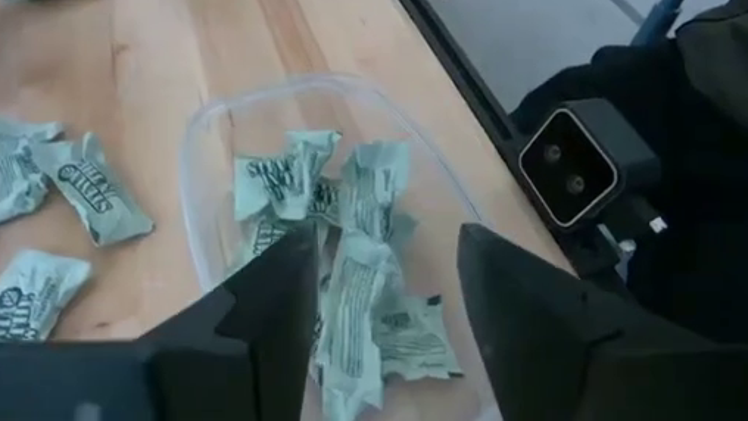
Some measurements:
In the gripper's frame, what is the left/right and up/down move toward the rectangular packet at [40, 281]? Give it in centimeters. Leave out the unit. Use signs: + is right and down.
[-12.4, 4.7]
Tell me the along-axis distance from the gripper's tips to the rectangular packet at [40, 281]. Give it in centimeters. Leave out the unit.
5.2
